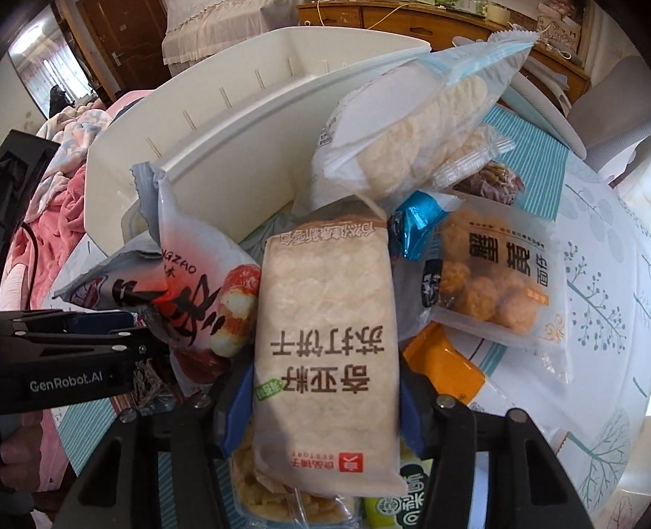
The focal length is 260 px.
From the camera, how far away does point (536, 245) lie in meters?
0.109

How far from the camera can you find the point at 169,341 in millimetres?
93

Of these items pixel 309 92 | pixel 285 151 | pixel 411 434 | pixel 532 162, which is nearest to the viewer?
pixel 411 434

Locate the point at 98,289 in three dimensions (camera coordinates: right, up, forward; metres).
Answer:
(-0.088, -0.008, 0.073)

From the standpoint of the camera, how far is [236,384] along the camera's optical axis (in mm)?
81

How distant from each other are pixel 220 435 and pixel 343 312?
61 millimetres

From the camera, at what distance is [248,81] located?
0.963ft

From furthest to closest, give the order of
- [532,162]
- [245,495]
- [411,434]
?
[532,162]
[245,495]
[411,434]

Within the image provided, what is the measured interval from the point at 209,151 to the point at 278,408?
0.393 feet

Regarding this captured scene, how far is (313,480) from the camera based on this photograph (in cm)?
7.1

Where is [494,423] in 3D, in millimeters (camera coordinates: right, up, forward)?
(55, -50, 59)

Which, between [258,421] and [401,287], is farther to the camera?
[401,287]

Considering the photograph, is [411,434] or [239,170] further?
[239,170]

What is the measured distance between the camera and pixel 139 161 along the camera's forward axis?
25.7 centimetres

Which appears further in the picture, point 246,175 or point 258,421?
point 246,175

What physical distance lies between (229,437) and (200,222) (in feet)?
0.275

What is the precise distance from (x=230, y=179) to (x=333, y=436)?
13.5 cm

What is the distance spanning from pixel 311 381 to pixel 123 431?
68 millimetres

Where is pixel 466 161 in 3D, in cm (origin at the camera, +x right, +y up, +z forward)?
(7.1, 5.3, 11.1)

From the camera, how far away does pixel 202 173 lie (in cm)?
11.8

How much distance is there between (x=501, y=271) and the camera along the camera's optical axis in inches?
4.19

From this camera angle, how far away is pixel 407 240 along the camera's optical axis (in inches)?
4.46

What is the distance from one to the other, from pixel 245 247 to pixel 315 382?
123 mm
